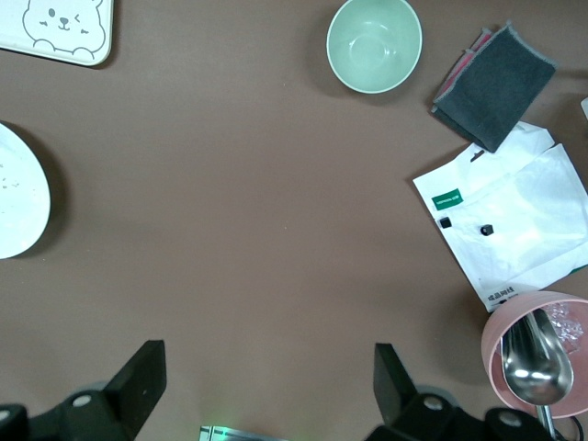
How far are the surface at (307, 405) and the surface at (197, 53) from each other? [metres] Roughly 0.615 metres.
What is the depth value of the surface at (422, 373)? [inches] Depth: 24.5 inches.
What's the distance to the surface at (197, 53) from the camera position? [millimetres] Estimated at 503 millimetres.
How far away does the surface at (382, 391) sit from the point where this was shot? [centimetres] That's 13.2 centimetres.
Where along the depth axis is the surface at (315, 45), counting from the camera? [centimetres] Close to 49.5 centimetres.
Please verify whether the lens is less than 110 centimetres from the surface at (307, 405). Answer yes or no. yes
